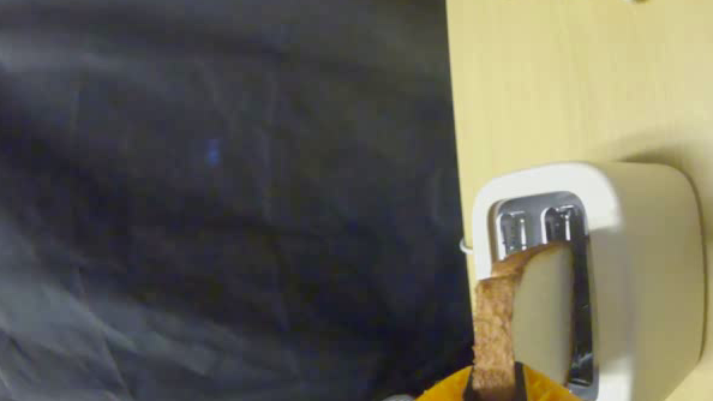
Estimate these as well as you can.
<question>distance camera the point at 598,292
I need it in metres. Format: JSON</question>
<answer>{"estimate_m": 0.178}</answer>
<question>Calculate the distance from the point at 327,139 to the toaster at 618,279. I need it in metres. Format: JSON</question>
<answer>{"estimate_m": 0.582}</answer>
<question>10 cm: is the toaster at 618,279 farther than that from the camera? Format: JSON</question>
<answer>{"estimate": true}</answer>
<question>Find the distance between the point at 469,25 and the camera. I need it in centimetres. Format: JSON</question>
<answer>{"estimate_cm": 51.0}</answer>
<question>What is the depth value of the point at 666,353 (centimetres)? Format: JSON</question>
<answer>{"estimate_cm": 18.1}</answer>
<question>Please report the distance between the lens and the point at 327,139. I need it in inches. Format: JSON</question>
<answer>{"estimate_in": 27.2}</answer>
